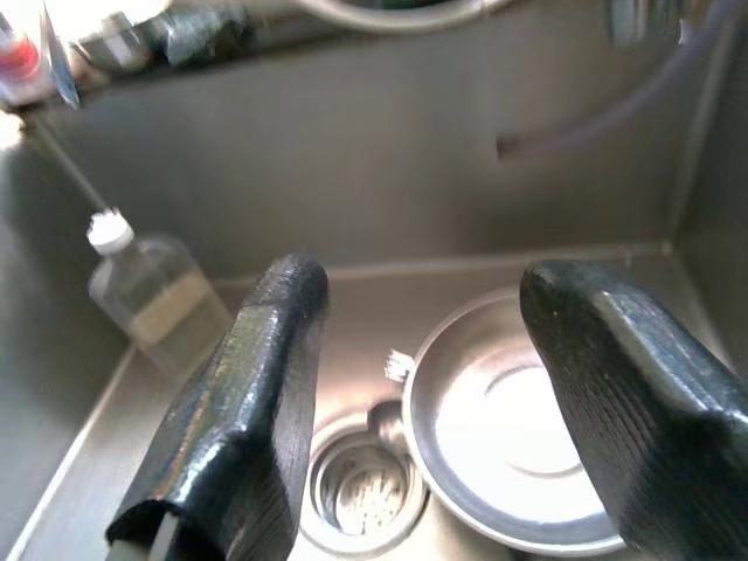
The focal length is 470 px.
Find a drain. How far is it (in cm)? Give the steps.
Pixel: (365, 496)
Edge pixels: (307, 536), (393, 454)
Size in pixels = √((393 - 307)² + (536 - 454)²) = 119 px
Physical size ≈ 8.4 cm
Depth = focal length × physical size / size in pixels = 470 × 8.4 / 119 = 33.2 cm
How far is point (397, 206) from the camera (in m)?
0.404
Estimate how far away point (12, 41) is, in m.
0.347
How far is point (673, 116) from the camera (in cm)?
30.9
